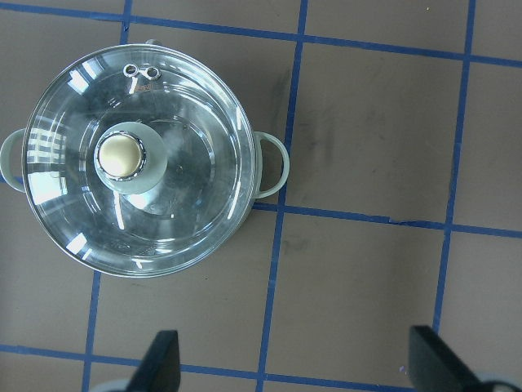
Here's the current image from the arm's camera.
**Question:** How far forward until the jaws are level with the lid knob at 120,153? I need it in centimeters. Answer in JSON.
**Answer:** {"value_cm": 18}

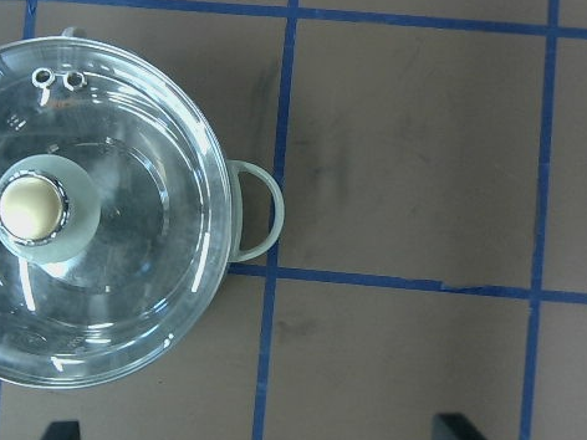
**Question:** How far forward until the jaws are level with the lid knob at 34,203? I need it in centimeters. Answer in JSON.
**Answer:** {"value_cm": 18}

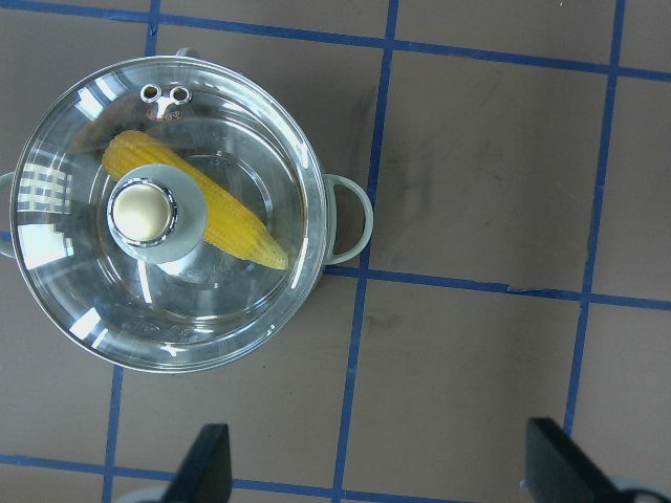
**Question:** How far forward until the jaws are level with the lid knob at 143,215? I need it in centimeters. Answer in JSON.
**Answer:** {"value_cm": 15}

